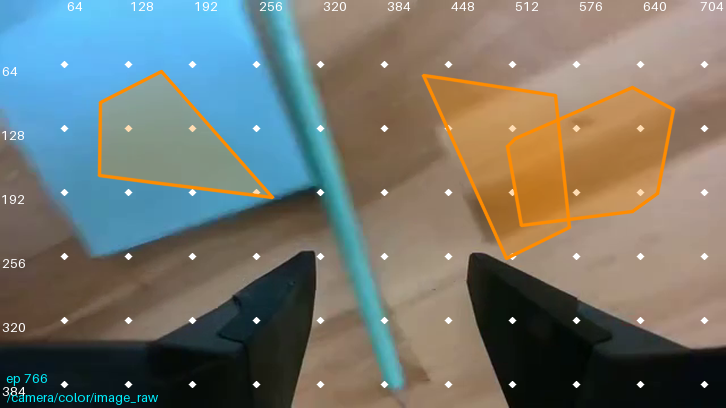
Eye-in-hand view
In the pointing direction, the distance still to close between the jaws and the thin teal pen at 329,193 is 1.7 cm.
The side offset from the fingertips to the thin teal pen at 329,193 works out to 2.2 cm to the left.
